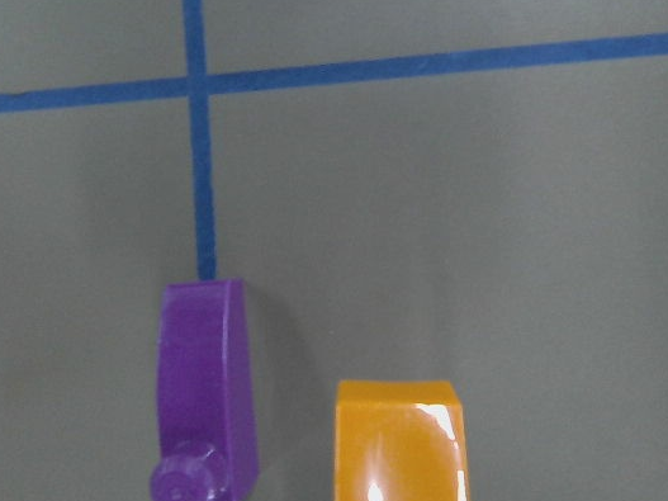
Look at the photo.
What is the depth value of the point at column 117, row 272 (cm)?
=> 29.2
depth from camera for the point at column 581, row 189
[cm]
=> 26.2
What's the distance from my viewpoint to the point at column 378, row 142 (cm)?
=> 27.5
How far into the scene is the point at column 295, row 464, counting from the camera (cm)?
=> 27.9
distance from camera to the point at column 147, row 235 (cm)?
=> 29.0
